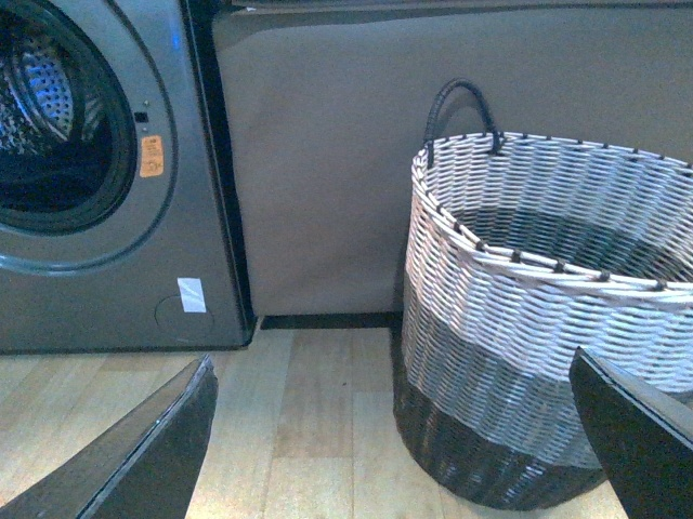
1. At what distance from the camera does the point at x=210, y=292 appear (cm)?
79.6 cm
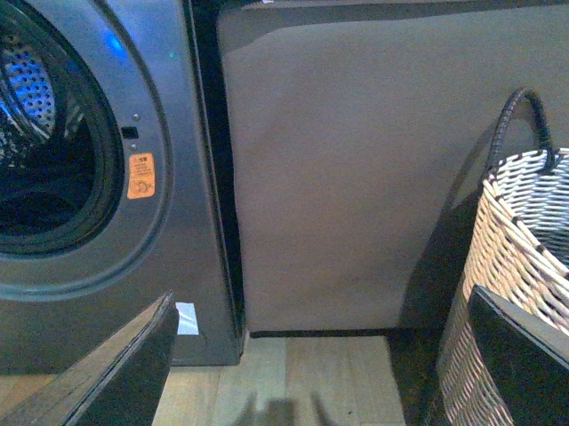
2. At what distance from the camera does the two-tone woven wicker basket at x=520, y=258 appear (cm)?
29.4 cm
